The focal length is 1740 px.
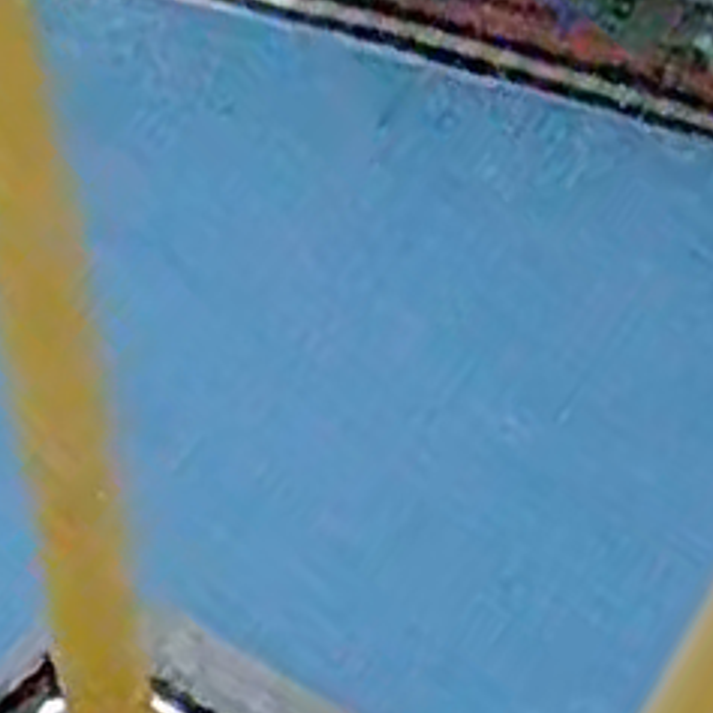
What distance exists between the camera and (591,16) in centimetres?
85.2

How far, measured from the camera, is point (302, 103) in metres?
0.921

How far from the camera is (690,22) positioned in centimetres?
82.2

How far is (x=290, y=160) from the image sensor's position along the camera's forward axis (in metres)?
0.943

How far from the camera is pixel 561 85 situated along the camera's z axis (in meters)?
0.877

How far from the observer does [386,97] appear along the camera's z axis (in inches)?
35.21

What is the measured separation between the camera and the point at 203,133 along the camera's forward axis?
958 millimetres

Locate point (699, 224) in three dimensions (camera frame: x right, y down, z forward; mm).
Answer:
(172, -67, 862)

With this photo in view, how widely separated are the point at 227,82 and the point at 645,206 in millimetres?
236

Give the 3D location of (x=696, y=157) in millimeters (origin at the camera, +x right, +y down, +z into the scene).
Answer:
(168, -98, 848)

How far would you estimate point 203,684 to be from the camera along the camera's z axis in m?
0.590

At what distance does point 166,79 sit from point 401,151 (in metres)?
0.140

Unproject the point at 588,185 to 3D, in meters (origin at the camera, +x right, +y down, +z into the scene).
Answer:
(0.118, -0.087, 0.875)

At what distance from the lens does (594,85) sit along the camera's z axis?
87.3 centimetres
